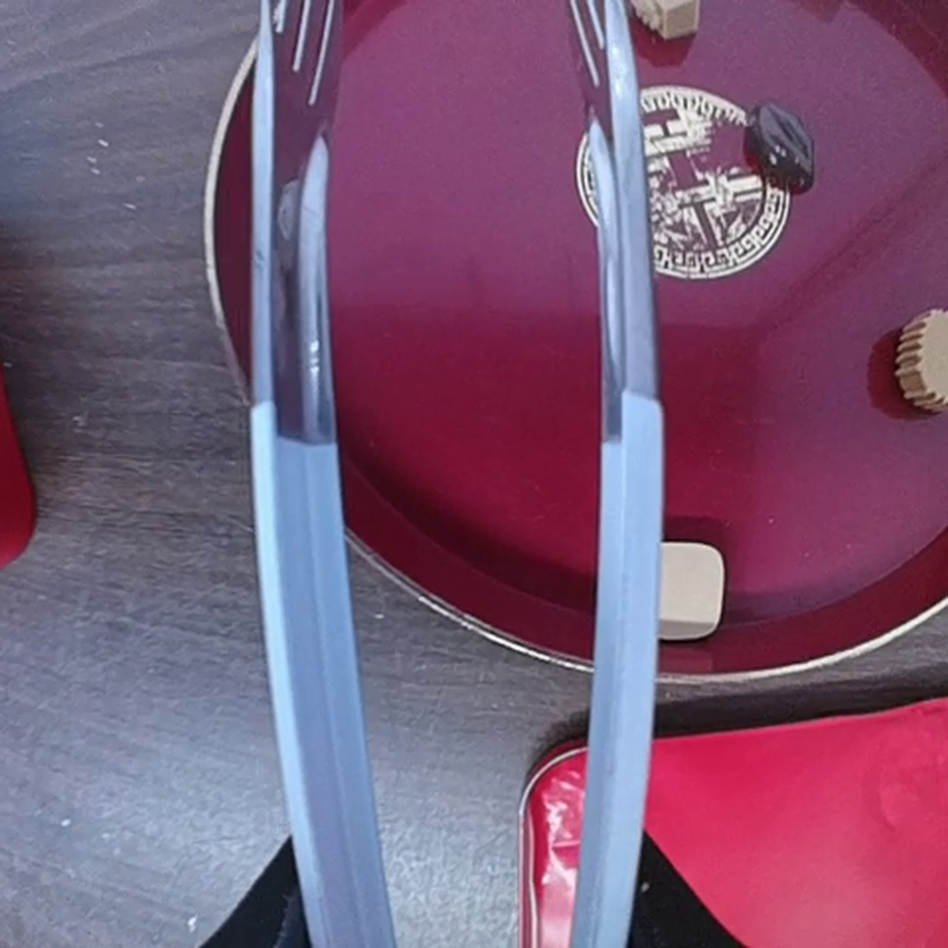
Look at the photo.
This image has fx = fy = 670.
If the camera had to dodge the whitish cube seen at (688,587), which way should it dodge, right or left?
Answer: left
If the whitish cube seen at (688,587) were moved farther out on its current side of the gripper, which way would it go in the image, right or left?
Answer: right
